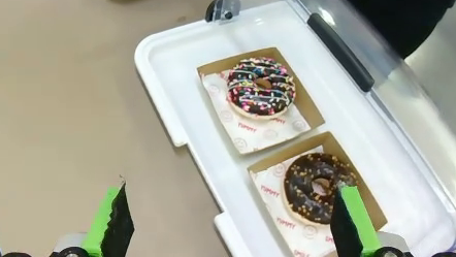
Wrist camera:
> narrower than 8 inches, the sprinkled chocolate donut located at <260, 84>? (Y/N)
Y
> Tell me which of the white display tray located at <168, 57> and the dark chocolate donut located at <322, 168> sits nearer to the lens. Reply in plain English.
Pretty sure it's the dark chocolate donut.
